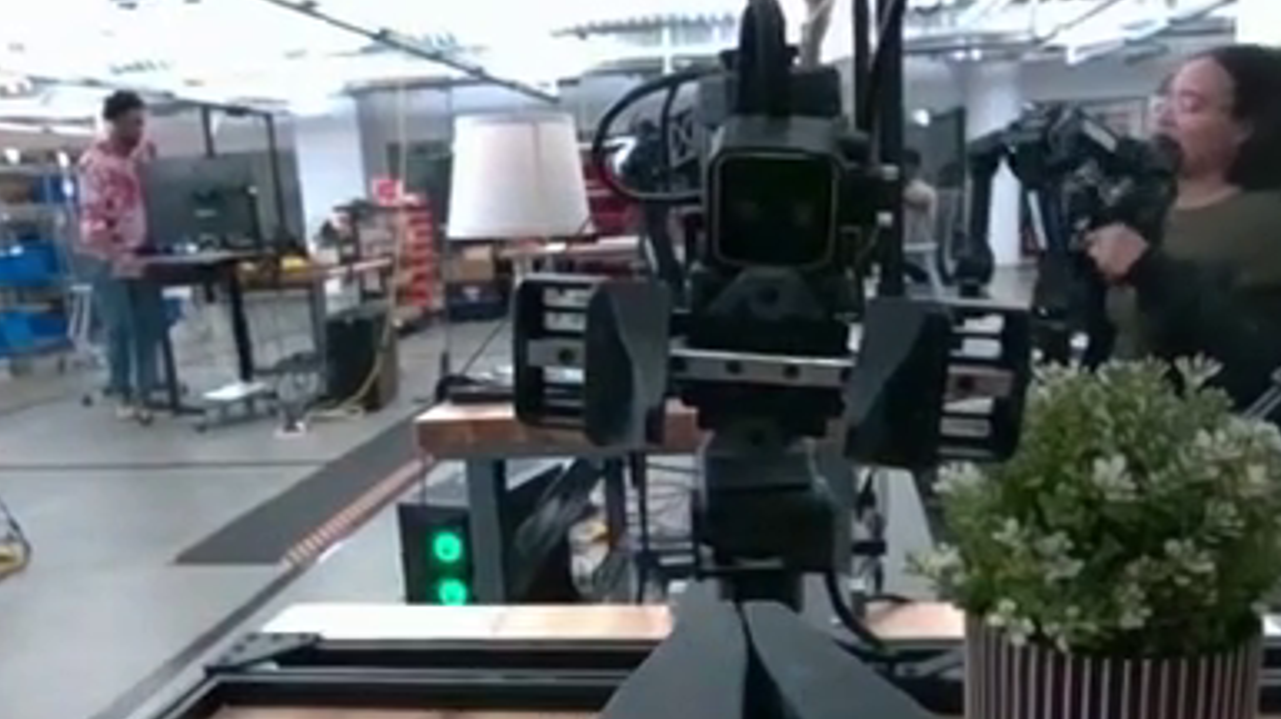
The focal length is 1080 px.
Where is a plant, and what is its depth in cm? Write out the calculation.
Location: (1129, 537)
Edge pixels: (1112, 364), (1112, 654)
Span in the image = 654 - 364 = 290 px
Physical span ≈ 12.9 cm
Distance from the camera = focal length × physical span / span in the image = 1080 × 12.9 / 290 = 48.0 cm
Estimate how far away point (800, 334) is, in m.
0.390
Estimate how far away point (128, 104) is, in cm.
504.4
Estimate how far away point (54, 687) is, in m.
2.794
